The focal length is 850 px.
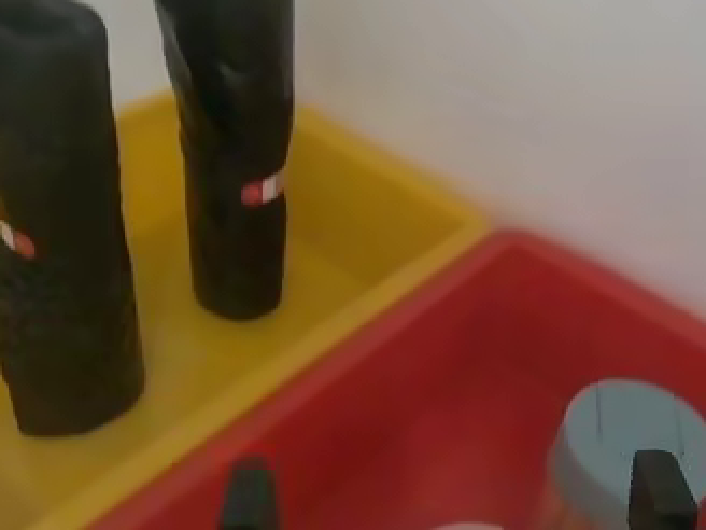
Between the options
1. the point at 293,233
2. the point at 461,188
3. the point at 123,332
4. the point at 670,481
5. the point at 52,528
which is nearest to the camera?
the point at 670,481

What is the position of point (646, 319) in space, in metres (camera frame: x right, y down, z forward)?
(0.113, 0.021, 0.318)

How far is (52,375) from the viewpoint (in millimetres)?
315

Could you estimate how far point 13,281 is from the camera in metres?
0.297

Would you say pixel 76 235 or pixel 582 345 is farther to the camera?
pixel 582 345

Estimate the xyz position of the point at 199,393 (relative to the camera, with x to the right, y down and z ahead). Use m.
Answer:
(-0.064, 0.054, 0.357)

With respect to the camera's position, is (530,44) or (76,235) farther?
(530,44)

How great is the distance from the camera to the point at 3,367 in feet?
1.023

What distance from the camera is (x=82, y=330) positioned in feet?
1.017

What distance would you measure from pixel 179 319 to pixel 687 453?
0.231m

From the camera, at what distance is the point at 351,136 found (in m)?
0.409

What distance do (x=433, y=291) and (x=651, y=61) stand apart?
0.120m

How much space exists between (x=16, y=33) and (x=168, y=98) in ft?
0.511

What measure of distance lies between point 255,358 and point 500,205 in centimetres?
12.9

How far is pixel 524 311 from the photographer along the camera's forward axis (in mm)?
357

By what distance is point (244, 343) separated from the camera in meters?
0.381

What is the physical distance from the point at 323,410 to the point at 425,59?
0.562 ft

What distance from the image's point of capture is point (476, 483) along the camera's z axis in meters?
0.328

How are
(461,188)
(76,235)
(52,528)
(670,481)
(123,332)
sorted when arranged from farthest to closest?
(461,188)
(123,332)
(76,235)
(52,528)
(670,481)

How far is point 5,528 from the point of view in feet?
0.994

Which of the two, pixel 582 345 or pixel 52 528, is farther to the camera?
pixel 582 345

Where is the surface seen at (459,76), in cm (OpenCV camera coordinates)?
(4.7, -8.2, 36.9)

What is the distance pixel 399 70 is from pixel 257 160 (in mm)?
90
